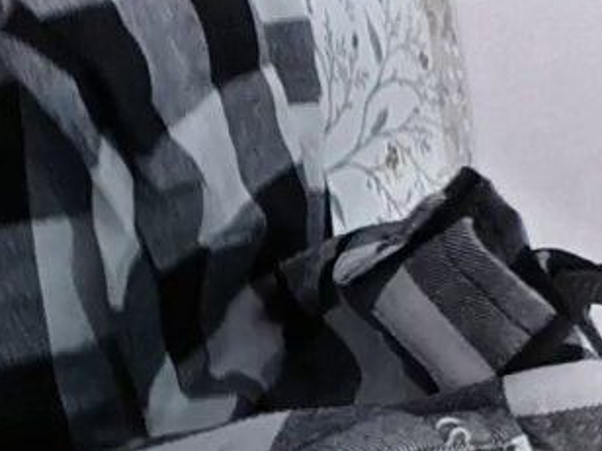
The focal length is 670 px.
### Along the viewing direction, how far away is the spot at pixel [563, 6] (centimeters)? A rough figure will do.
About 37 cm.

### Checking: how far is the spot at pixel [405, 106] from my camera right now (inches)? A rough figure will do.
Looks like 16 in.

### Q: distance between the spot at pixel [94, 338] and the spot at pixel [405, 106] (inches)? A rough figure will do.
~11 in

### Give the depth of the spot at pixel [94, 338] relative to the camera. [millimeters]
It's 176 mm away.

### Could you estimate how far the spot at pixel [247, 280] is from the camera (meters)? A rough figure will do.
It's about 0.23 m away.

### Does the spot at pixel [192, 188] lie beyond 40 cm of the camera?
No.

